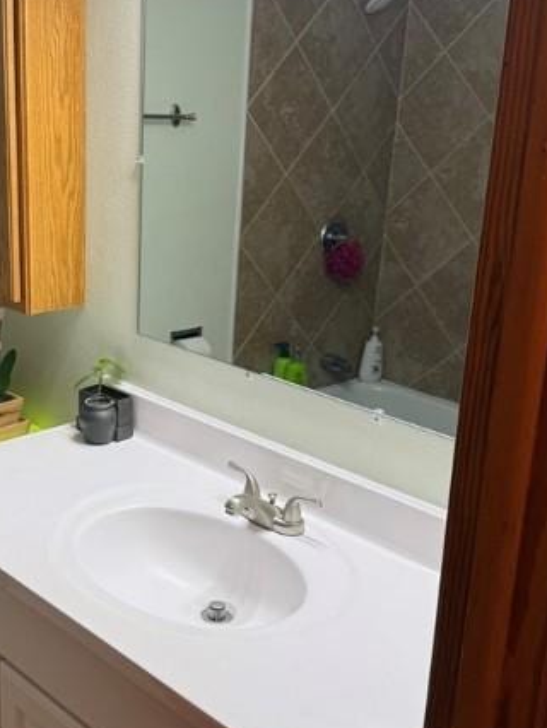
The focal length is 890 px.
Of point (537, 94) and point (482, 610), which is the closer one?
point (537, 94)

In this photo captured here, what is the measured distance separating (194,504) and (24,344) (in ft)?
2.65

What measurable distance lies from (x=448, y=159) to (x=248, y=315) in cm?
49

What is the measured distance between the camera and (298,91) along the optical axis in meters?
1.56

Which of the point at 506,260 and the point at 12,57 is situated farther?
the point at 12,57

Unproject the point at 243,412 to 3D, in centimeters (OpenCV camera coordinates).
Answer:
(-6, 9, 172)

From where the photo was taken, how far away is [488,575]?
2.28 feet

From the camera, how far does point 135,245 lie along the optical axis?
71.9 inches

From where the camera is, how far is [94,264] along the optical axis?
75.8 inches

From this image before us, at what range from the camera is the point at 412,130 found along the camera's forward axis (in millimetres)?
1424

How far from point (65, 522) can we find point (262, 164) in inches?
28.5

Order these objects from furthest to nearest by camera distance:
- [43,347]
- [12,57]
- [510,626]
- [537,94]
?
[43,347]
[12,57]
[510,626]
[537,94]

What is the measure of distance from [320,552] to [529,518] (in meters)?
0.80

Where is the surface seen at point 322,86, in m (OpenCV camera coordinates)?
(0.08, -0.48, 1.52)

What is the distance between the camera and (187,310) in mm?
1784

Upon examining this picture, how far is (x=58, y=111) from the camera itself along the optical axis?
1790 mm

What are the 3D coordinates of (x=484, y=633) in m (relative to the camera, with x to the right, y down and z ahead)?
(0.16, 0.21, 0.71)

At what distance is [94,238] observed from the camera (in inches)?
75.1

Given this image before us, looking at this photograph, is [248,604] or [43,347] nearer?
[248,604]

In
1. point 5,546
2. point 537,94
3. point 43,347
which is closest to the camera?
point 537,94

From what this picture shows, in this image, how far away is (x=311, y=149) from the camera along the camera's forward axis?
1.55 meters

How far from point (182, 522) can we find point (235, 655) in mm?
429

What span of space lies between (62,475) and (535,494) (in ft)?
3.80
